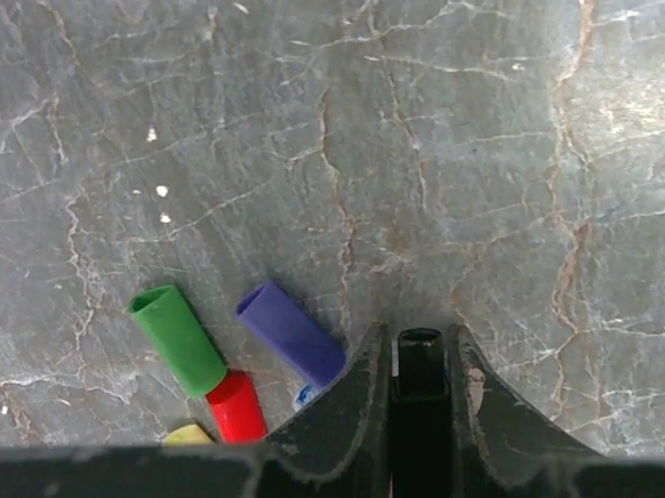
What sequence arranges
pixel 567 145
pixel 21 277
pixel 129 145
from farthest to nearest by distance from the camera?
pixel 21 277 → pixel 129 145 → pixel 567 145

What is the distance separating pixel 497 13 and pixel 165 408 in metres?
0.144

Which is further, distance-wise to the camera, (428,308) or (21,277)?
(21,277)

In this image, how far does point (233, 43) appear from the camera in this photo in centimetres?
12.5

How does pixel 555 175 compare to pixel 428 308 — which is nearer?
pixel 555 175

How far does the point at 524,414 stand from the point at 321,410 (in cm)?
3.2

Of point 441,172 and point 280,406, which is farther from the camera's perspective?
point 280,406

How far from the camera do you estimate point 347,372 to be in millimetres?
107

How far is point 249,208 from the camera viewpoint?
0.143 meters

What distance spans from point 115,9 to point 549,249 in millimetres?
107

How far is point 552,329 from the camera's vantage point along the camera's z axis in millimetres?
141

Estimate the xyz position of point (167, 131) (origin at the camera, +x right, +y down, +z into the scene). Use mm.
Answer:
(-36, -26, 138)

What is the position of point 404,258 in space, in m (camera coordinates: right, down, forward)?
(0.018, 0.002, 0.140)

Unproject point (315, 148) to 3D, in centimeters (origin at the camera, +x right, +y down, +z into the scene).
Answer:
(-0.3, -2.2, 13.2)

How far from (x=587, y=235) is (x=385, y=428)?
64 mm

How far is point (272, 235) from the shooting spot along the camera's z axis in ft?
0.476

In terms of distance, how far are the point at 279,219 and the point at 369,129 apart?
32mm

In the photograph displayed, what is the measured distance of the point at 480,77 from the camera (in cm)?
11.6

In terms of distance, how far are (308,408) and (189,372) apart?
0.242 feet

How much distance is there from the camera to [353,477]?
7.0 centimetres

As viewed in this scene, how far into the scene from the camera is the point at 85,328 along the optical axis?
0.566 ft

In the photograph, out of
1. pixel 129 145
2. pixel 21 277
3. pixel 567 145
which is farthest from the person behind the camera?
pixel 21 277

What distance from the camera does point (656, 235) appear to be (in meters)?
0.123
